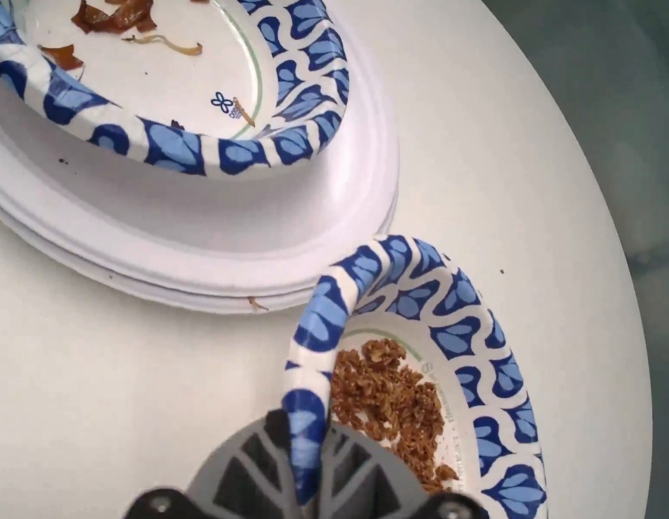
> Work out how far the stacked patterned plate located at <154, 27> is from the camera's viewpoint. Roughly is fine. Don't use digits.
Twenty centimetres.
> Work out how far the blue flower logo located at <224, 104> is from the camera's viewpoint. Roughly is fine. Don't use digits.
Twenty-one centimetres.
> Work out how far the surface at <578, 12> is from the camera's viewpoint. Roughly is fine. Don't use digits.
Eighty-seven centimetres.
